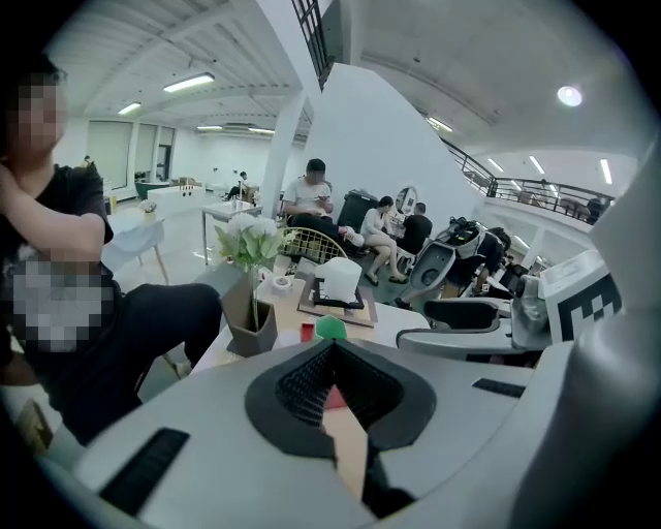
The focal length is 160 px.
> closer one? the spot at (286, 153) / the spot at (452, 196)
the spot at (286, 153)
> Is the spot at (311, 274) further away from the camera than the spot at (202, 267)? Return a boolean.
false
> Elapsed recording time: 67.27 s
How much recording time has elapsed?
67.27 s
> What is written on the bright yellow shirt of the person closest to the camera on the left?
The shirt of the person closest on the left is black, not bright yellow.
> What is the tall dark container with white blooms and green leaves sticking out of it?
It is a vase holding white flowers.
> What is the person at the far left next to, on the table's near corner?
A vase of flowers
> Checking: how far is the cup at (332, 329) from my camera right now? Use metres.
about 0.31 m
